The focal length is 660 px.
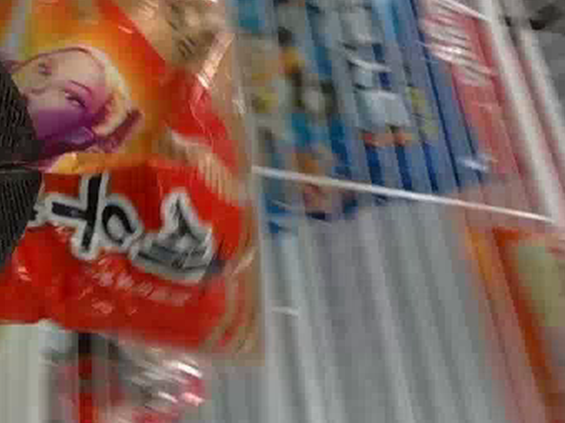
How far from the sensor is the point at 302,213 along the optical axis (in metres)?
0.48

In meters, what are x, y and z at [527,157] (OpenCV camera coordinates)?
(0.169, -0.038, 0.457)

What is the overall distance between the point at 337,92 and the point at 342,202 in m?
0.08

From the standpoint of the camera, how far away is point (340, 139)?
1.501 feet

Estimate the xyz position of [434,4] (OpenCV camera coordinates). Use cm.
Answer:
(11.2, -15.4, 47.9)

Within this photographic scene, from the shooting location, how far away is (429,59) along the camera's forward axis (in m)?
0.47

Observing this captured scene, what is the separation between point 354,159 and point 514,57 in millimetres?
156

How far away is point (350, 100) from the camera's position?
0.46 meters

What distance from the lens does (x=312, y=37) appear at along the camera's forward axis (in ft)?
1.56

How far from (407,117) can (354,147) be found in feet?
0.14

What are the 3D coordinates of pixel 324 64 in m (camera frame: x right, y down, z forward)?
(0.030, -0.106, 0.468)

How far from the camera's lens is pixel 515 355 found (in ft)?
1.21

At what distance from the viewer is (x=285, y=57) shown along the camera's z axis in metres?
0.48

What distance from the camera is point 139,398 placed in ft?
2.01

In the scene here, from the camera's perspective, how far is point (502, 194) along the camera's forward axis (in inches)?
17.86

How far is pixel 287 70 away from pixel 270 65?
0.02 metres

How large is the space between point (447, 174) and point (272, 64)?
152 millimetres
